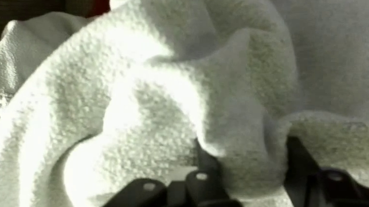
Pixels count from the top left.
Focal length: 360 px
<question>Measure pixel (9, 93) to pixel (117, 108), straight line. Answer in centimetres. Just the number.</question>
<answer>29.7</answer>
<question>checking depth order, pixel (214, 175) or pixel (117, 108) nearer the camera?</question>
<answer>pixel (214, 175)</answer>
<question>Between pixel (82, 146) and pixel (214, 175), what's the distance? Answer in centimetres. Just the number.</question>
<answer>6.4</answer>
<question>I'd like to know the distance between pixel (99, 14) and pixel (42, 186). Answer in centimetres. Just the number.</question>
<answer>46.5</answer>
